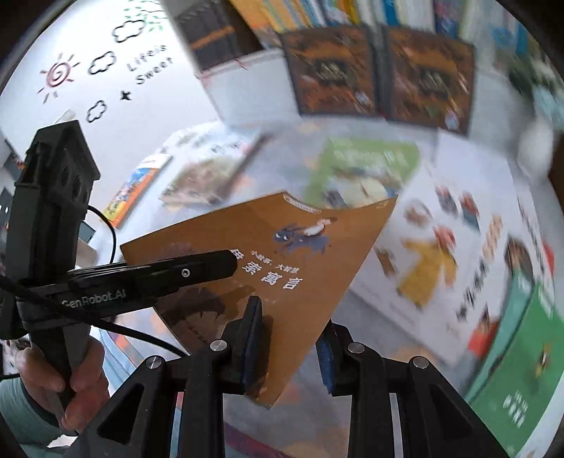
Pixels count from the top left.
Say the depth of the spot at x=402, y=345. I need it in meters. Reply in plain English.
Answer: The camera is 0.178 m from the spot at x=402, y=345.
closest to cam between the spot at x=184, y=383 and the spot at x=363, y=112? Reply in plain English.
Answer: That's the spot at x=184, y=383.
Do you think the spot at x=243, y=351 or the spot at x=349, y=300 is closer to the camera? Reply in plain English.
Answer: The spot at x=243, y=351 is nearer.
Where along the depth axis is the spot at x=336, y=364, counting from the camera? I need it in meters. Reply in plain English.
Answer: Roughly 0.073 m.
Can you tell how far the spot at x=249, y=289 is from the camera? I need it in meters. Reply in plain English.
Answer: 0.144 m.
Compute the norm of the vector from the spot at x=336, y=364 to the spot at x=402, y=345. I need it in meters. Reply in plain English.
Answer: I'd say 0.152 m.
